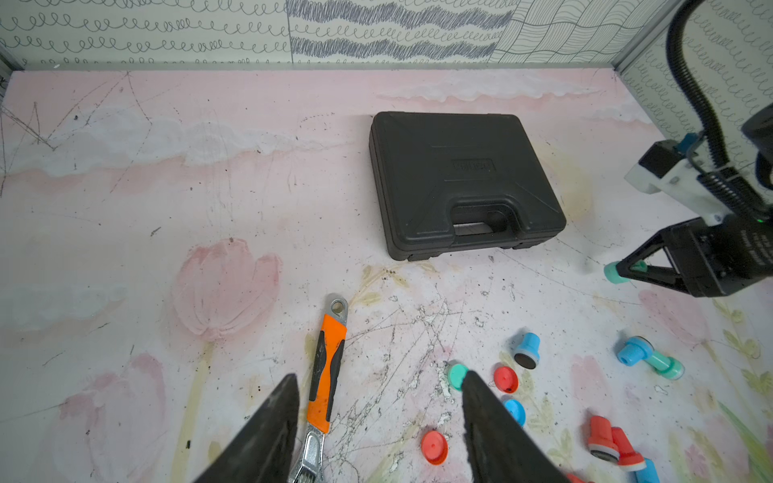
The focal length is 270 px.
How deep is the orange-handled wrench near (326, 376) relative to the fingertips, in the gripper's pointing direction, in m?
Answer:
About 0.121 m.
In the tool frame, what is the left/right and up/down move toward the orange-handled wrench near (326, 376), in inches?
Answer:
2.2 in to the left, 6.1 in down.
